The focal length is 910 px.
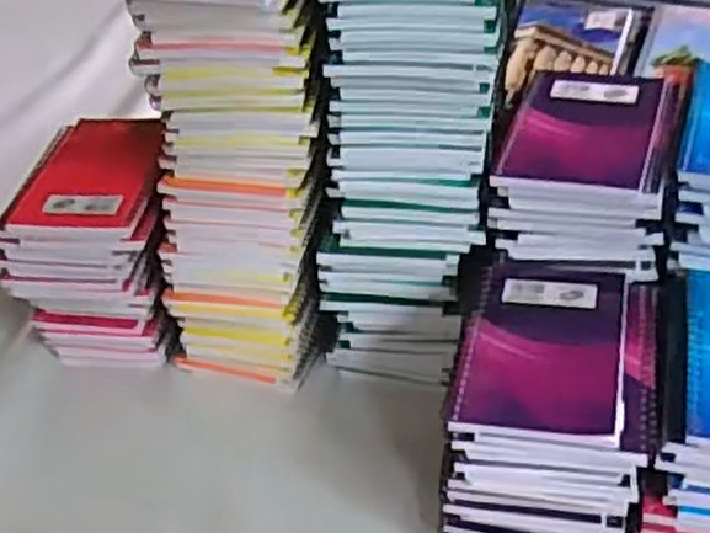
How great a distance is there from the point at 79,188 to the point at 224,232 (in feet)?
0.342

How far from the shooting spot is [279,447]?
590mm

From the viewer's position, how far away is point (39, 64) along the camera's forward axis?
1.180m

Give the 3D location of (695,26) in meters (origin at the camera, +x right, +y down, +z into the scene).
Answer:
(0.274, -0.192, 0.764)

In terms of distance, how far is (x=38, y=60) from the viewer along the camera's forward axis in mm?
1191

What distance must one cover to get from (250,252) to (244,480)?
144 mm

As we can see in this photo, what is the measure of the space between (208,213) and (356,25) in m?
0.154

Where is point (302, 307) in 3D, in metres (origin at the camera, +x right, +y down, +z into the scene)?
(-0.036, 0.028, 0.610)

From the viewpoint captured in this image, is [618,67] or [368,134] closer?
[368,134]

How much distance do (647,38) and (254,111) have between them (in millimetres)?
388

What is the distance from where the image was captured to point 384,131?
51.8 cm

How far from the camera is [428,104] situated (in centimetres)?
50.4

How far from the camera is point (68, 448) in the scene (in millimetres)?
592

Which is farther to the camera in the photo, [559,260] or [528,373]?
[559,260]

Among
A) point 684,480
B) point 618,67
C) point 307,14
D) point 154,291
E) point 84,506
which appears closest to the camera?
point 684,480

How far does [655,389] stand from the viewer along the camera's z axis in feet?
1.510

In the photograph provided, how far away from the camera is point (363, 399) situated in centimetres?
62.1

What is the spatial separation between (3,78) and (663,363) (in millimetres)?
946

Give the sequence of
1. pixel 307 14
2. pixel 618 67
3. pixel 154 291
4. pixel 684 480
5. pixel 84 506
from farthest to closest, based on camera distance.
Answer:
1. pixel 618 67
2. pixel 154 291
3. pixel 84 506
4. pixel 307 14
5. pixel 684 480

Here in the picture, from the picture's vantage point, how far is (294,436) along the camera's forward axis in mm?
596

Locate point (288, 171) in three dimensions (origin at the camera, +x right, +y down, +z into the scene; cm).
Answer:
(-4.0, -5.5, 54.3)

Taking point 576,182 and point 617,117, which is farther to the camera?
point 617,117

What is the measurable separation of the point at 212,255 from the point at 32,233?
0.113 m
